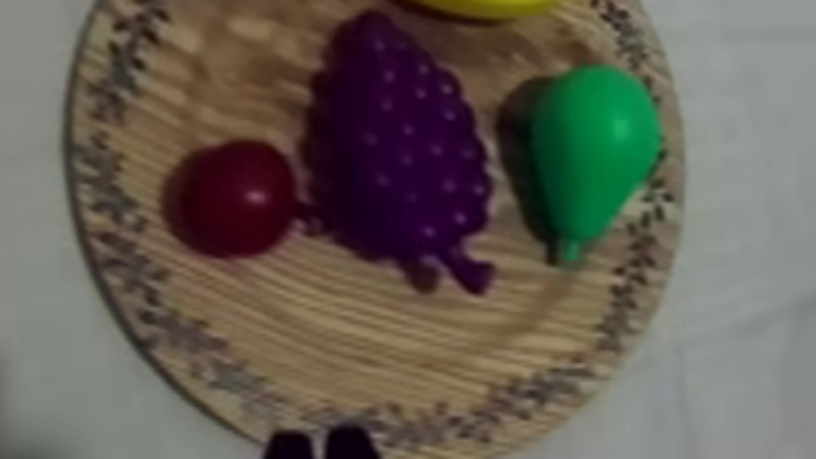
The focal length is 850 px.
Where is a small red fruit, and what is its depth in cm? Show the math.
Position in the image: (235, 197)
Edges: (219, 147), (246, 257)
Size in the image = sqrt((246 - 219)^2 + (257 - 147)^2) = 113 px
Physical size: about 4.8 cm
Depth = focal length * physical size / size in the image = 850 * 4.8 / 113 = 36.1 cm
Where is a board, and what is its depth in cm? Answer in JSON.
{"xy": [197, 79], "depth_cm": 38.5}
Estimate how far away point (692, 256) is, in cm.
45.5
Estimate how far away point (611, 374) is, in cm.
42.1
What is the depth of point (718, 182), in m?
0.464
